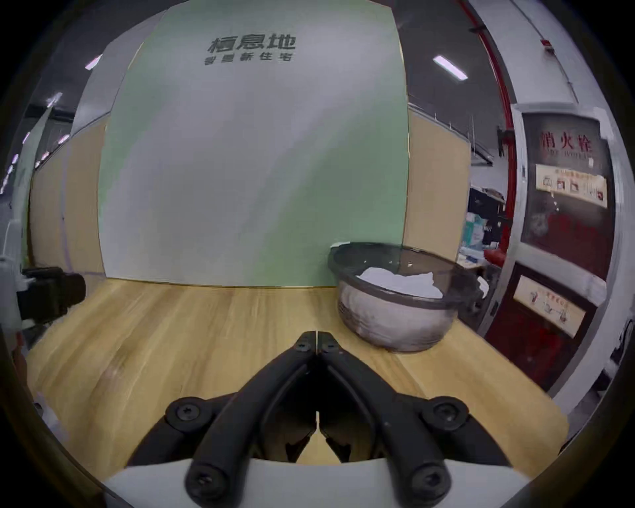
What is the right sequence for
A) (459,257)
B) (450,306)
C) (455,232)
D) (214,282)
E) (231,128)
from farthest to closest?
(459,257)
(455,232)
(214,282)
(231,128)
(450,306)

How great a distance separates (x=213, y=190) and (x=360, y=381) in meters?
0.552

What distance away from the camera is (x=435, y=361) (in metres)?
0.294

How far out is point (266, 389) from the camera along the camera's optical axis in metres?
0.058

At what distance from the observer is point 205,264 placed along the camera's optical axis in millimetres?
505

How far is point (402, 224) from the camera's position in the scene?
0.595m

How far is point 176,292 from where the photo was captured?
46.1 centimetres

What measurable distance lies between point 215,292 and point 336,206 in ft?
1.443

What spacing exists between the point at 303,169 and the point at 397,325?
17.73 inches

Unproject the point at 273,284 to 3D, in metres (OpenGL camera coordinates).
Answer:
(-0.136, -0.091, -0.562)

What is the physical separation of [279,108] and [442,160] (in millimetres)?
650

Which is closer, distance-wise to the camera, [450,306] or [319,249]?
[450,306]

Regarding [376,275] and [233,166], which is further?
[376,275]

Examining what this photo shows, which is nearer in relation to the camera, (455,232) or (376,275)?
(376,275)

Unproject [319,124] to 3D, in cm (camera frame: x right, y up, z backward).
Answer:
(0.7, 38.0, -46.5)

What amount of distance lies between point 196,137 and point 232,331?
53.5 cm

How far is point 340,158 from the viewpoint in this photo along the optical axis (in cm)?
50.2

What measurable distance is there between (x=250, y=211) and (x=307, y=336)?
1.515 ft

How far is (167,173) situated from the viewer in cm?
40.9

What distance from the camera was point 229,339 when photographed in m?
0.332

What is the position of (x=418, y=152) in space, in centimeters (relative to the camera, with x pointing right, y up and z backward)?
(37.4, 37.9, -56.8)

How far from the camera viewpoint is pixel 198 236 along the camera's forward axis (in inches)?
18.92

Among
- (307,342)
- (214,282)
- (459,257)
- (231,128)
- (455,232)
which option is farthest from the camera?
(459,257)
